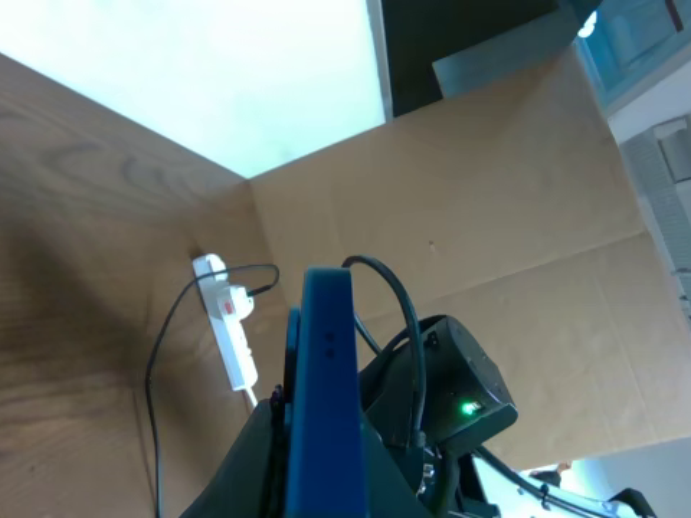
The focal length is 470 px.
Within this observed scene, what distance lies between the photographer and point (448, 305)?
103.9cm

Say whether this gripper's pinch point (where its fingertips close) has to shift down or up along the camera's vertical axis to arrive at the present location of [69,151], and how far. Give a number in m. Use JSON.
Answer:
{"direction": "up", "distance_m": 0.150}

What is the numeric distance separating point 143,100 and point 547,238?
809mm

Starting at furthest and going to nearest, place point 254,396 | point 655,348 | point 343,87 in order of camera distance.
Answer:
point 655,348, point 343,87, point 254,396

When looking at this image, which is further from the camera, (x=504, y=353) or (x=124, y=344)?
(x=504, y=353)

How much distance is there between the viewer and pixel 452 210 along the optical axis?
1.033 m

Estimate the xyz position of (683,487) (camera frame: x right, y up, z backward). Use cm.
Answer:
(193.0, -131.0, -280.4)

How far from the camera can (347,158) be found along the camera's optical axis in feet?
3.547

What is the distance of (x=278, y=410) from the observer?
3.33 inches

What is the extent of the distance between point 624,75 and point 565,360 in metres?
2.718

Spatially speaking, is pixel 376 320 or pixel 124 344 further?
pixel 376 320

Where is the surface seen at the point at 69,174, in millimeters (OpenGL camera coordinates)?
(-291, 89, -472)

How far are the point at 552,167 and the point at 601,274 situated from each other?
0.779 feet

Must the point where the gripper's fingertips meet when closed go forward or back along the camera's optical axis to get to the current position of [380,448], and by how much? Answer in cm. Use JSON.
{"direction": "back", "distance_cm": 2.2}

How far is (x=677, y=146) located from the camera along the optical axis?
9.406ft

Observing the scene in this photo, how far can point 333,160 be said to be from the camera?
1089 millimetres

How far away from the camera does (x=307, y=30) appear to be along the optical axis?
23.19 inches

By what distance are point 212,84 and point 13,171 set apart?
0.309m

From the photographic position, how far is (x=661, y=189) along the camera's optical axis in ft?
9.923

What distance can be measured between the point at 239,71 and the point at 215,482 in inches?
25.26

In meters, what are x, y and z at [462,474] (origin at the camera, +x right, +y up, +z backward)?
(0.079, -0.146, -0.321)

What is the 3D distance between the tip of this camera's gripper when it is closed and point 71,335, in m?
0.388

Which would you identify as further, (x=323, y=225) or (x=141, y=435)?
(x=323, y=225)

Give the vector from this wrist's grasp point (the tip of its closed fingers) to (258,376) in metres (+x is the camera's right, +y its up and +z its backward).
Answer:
(-0.129, -0.150, -0.629)

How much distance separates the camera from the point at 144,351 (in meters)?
0.499

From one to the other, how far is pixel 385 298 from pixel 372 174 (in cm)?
28.1

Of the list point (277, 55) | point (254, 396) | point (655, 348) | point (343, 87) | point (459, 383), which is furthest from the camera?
point (655, 348)
